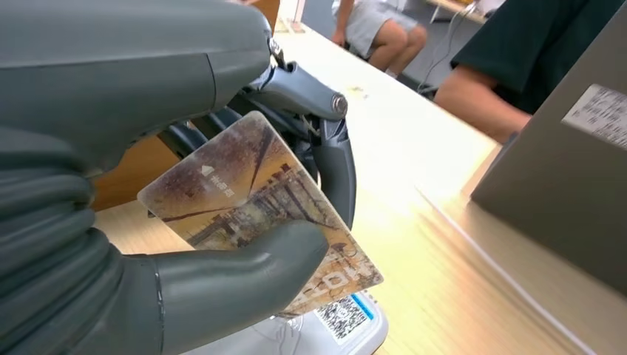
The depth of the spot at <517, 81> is 572mm.
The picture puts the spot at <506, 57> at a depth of 575mm.
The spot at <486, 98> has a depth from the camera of 591mm.
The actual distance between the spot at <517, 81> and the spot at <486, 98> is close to 58mm.
